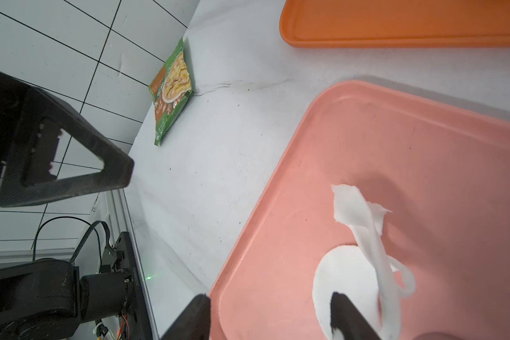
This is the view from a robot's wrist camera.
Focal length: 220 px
my fingertips and the orange tray seen at (329, 17), less than 19 in apart? (Y/N) Answer: Y
